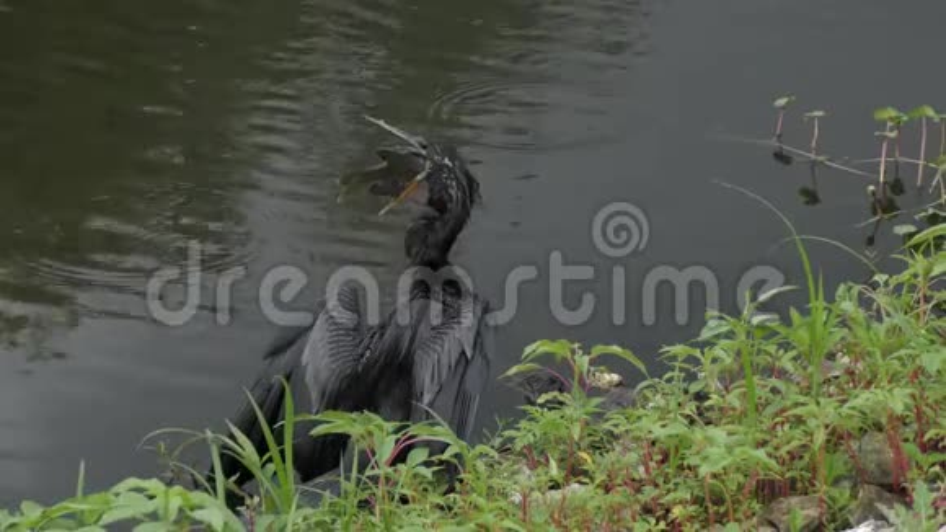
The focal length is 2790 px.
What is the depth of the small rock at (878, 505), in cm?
685.7
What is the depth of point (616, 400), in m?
10.039
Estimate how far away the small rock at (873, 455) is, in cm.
724.2
